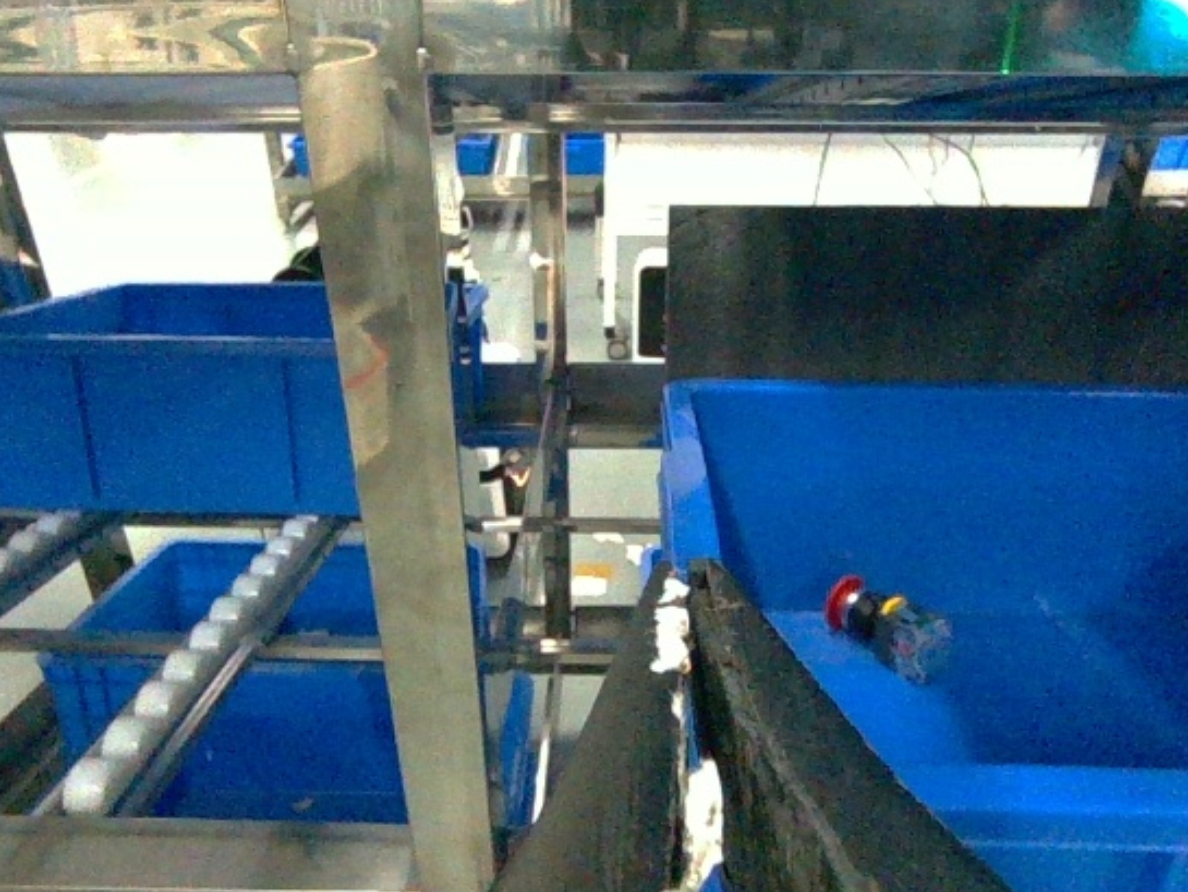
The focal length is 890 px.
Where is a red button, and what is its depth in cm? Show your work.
Position in the image: (886, 622)
Edges: (829, 596), (942, 657)
Apparent size = √((942 − 829)² + (657 − 596)²) = 128 px
True size ≈ 7.5 cm
Depth = focal length × true size ÷ apparent size = 890 × 7.5 ÷ 128 = 52.1 cm
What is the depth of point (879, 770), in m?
0.069
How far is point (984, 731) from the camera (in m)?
0.504
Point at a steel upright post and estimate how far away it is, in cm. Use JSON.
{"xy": [397, 507], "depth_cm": 30.0}
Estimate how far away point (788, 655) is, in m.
0.083
